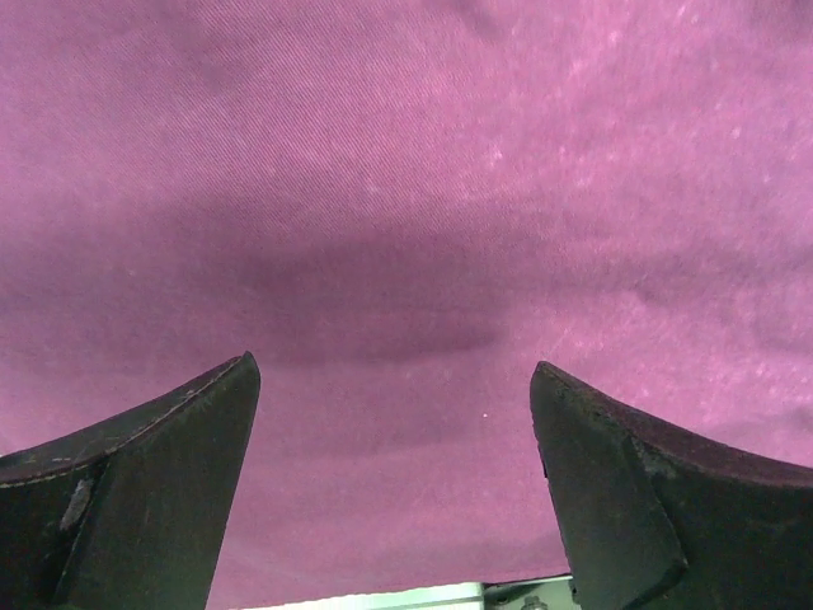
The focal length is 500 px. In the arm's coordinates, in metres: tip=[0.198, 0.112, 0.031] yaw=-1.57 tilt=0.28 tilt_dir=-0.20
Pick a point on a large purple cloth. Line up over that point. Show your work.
Large purple cloth: pixel (408, 200)
Spot straight below the gripper: (389, 338)
Error right in the picture ≈ 0.005 m
Error up in the picture ≈ 0.047 m
Picture right, in the arm's axes = (cos(yaw), sin(yaw)) = (cos(-1.57), sin(-1.57)) = (0.001, -1.000)
Picture up, in the arm's axes = (-sin(yaw), cos(yaw)) = (1.000, 0.001)
Move = error right · picture right + error up · picture up = 0.005 · (0.001, -1.000) + 0.047 · (1.000, 0.001) = (0.047, -0.005) m
New position = tip + move = (0.198, 0.112) + (0.047, -0.005) = (0.245, 0.107) m
Length of the move = √(0.047² + (-0.005)²) = 0.047 m
Lined up to begin with (within 0.02 m)? 0.047 ≥ 0.02, so no
